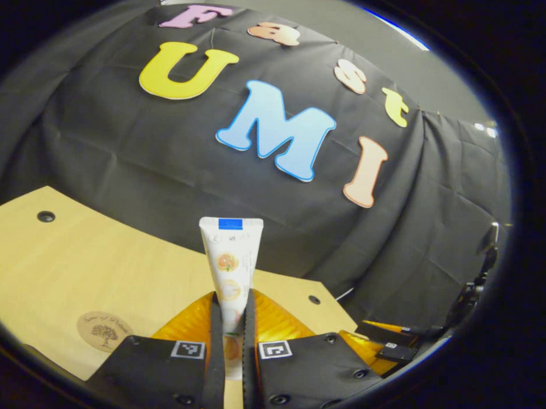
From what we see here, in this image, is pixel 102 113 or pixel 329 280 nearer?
pixel 102 113

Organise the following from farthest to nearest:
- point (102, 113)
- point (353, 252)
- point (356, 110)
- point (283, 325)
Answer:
point (353, 252) > point (356, 110) > point (102, 113) > point (283, 325)

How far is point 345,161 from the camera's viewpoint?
841 millimetres

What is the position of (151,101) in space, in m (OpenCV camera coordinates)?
(-0.438, -0.463, 0.505)

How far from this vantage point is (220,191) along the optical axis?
70.7 centimetres

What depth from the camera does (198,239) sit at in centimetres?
72.1

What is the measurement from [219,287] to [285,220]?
2.392 feet

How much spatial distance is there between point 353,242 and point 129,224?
1.099 meters

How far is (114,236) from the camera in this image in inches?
15.92

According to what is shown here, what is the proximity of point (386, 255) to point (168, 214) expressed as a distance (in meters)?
1.145

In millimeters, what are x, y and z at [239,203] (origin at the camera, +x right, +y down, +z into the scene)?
(-136, -4, 743)

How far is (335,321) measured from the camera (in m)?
0.554

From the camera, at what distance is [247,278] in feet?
0.348

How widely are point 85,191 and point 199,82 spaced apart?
71.0 cm

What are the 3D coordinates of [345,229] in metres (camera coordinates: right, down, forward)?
(0.390, 0.145, 0.936)

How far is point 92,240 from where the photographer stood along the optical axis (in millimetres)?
317

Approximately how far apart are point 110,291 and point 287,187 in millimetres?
735

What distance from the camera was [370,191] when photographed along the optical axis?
0.901m

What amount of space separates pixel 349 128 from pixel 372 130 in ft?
0.596

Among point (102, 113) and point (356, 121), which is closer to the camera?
point (102, 113)

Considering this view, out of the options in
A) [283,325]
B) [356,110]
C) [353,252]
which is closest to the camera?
[283,325]

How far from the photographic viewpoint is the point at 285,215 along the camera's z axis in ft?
2.683

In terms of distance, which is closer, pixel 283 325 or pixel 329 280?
pixel 283 325
